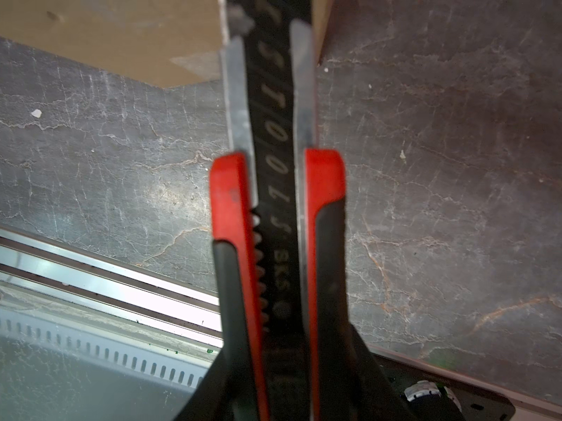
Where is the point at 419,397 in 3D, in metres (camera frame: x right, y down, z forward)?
(0.134, 0.168, 0.227)

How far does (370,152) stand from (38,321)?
1.284 feet

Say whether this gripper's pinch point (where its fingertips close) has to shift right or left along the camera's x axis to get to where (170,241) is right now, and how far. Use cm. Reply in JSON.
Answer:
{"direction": "left", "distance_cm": 11.2}

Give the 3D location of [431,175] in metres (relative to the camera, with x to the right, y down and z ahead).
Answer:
(0.136, -0.029, 0.208)

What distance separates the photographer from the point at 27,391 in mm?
304

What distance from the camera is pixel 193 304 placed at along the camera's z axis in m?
0.261

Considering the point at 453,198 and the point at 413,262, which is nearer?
the point at 453,198

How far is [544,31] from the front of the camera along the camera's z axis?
172mm

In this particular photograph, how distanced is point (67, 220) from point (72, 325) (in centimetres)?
11.8

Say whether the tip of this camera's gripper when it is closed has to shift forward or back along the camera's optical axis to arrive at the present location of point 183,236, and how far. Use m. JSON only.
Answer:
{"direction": "forward", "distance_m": 0.144}

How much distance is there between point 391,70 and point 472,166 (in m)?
0.109

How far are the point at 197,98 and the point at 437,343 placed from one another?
0.336m

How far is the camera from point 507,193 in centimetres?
20.8

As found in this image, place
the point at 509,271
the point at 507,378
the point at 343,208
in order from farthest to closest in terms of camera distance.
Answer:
the point at 507,378
the point at 509,271
the point at 343,208

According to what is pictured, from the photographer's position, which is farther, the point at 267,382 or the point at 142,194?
the point at 142,194

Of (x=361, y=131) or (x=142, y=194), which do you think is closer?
(x=361, y=131)

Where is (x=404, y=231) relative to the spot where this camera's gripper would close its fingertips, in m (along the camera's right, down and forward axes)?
(0.117, -0.030, 0.128)

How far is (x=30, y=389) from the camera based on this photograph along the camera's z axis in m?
0.303

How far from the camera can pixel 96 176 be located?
227 millimetres

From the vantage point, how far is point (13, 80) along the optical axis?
0.682 feet

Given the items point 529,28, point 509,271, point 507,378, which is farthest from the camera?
point 507,378

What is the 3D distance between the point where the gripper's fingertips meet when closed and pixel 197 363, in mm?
238

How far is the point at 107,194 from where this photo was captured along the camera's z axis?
0.232 metres

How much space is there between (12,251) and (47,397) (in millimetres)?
181

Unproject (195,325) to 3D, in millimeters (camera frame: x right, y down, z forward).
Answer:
(-93, 118, 268)

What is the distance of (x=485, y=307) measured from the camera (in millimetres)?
241

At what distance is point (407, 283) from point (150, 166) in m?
0.272
